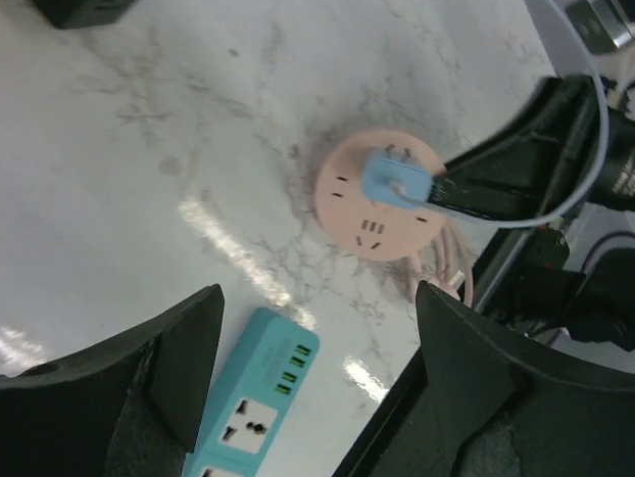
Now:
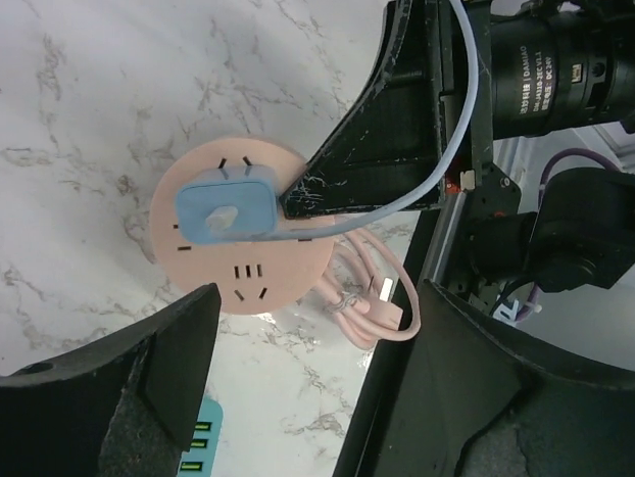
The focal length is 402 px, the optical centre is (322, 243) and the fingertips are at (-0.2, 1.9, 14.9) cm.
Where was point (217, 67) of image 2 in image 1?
[380, 80]
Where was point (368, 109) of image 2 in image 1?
[509, 150]
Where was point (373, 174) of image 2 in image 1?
[490, 193]
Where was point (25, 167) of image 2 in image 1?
[237, 117]
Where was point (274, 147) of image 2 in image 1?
[429, 149]
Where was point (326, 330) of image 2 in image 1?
[394, 312]
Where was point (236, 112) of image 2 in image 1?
[382, 120]
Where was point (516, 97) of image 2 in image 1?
[613, 179]
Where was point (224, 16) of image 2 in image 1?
[396, 40]
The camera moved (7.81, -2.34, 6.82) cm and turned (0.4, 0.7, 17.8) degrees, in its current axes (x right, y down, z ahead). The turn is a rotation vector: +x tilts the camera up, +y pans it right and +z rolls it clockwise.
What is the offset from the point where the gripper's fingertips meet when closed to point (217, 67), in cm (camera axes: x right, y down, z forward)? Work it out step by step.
Match in image 1: (380, 80)
Lens distortion: small
Corrected for the turn = (380, 80) rotated by (-0.4, -0.7, -17.8) degrees = (323, 74)
Shift in x = 323 - 217 = 106 px
Pixels from centre = 323 - 322 = 1 px
Depth = (focal length × move right - pixels from centre × move ahead) / shift = (402 × 7.81 - 1 × 6.82) / 106 = (3139.62 - 6.82) / 106 = 3132.8 / 106 = 29.6 cm
Right of the camera = (x - centre x) × depth / focal length = (217 - 322) × 29.6 / 402 = -7.7 cm
Down from the camera = (y - centre y) × depth / focal length = (67 - 243) × 29.6 / 402 = -13.0 cm
Offset = (right, down, depth) - fingertips = (-7.7, -13.0, 29.6) - (-0.2, 1.9, 14.9) = (-7.5, -14.9, 14.7) cm
Is that point where the fingertips would close? no
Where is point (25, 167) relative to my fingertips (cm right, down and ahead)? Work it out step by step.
Match in image 1: (237, 117)
Lens distortion: small
Corrected for the turn = (237, 117) rotated by (-0.4, -0.7, -17.8) degrees = (198, 152)
Shift in x = 198 - 25 = 173 px
Pixels from centre = 198 - 322 = -124 px
Depth = (focal length × move right - pixels from centre × move ahead) / shift = (402 × 7.81 - (-124) × 6.82) / 173 = (3139.62 - (-845.68)) / 173 = 3985.3 / 173 = 23.0 cm
Right of the camera ≈ -17.3 cm
Down from the camera ≈ -4.5 cm
Offset = (right, down, depth) - fingertips = (-17.3, -4.5, 23.0) - (-0.2, 1.9, 14.9) = (-17.1, -6.4, 8.1) cm
Is that point where the fingertips would close? no
